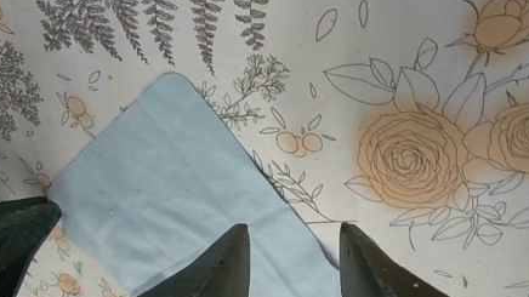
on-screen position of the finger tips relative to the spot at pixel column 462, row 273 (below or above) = above
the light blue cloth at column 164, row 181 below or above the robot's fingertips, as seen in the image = above
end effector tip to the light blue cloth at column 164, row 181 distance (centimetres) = 9.8
